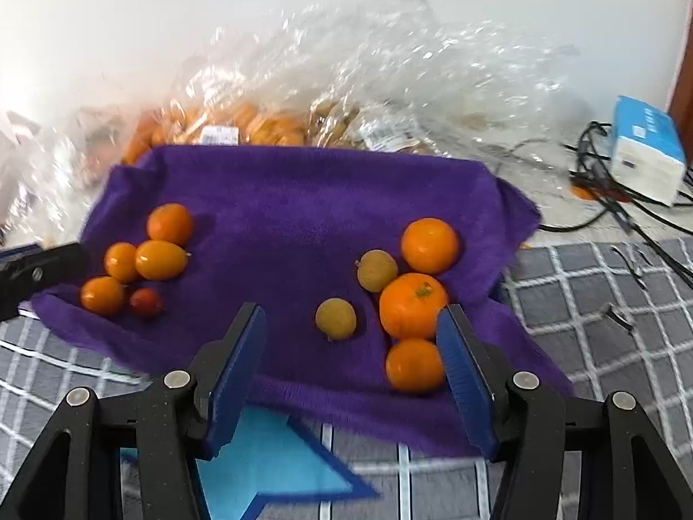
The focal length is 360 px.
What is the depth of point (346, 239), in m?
0.27
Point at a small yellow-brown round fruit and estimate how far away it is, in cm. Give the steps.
Position in the image: (336, 317)
Opposite edges: (335, 298), (335, 340)
Apparent size = 340 - 298 = 42 px
Real size: about 2.6 cm
Depth = focal length * real size / apparent size = 360 * 2.6 / 42 = 22.3 cm
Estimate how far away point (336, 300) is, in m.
0.21
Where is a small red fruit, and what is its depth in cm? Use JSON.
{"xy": [144, 302], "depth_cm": 21.9}
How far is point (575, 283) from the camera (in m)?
0.22
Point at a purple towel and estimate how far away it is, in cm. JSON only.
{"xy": [285, 219], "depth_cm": 29.2}
